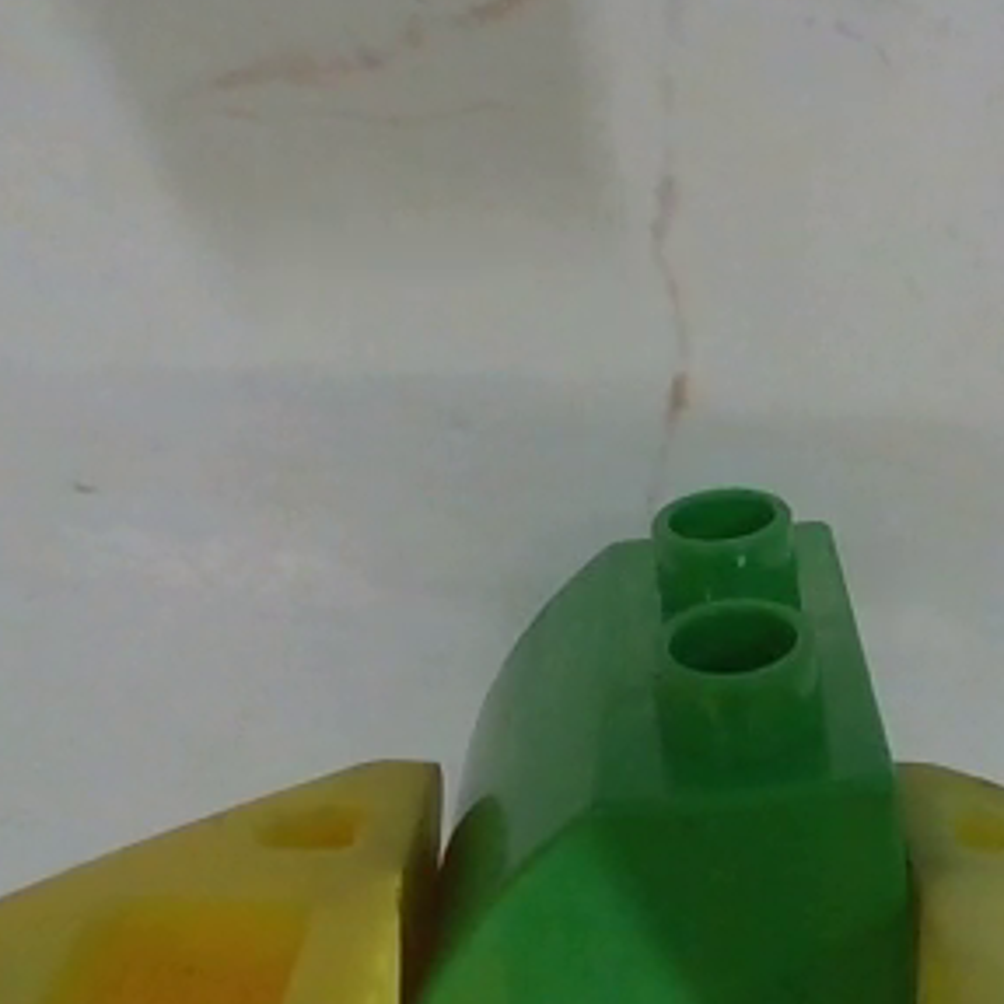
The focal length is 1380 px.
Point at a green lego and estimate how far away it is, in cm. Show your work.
Pixel: (666, 991)
Edges: (456, 836), (900, 836)
Size in pixels = 900 − 456 = 444 px
Real size ≈ 2.6 cm
Depth = focal length × real size / size in pixels = 1380 × 2.6 / 444 = 8.1 cm
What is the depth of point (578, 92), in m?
0.107
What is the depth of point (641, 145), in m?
0.108
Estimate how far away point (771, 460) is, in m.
0.115
